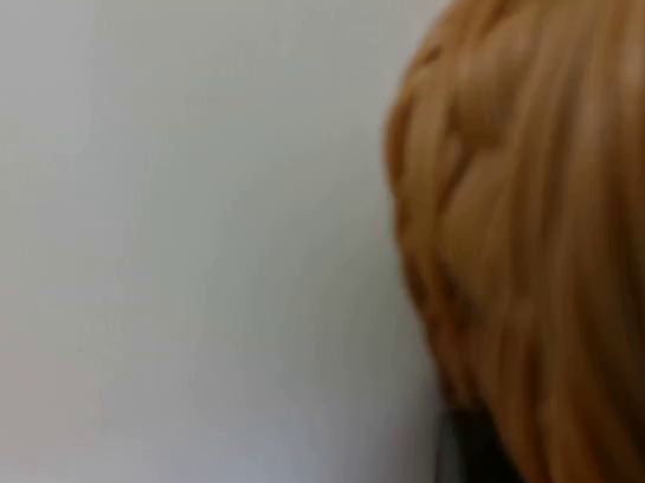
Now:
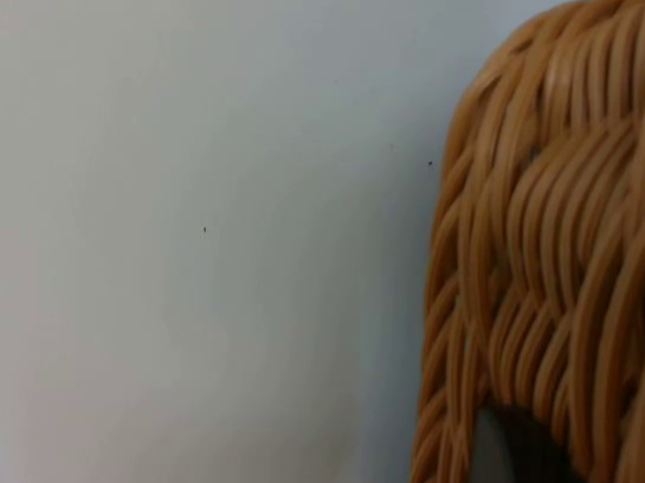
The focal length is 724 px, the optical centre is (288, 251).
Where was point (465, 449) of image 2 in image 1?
moved
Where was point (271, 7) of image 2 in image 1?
out of view
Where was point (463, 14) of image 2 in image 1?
out of view
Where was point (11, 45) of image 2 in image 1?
out of view
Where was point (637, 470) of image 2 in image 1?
on the gripper
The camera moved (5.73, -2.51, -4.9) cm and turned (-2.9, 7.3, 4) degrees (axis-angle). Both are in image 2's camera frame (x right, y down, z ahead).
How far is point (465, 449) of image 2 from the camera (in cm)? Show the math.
In image 1: it moved, so can't triangulate
Depth ~ 14.5 cm
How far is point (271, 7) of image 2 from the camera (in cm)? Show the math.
In image 1: out of view, so can't triangulate
Depth ~ 20.9 cm
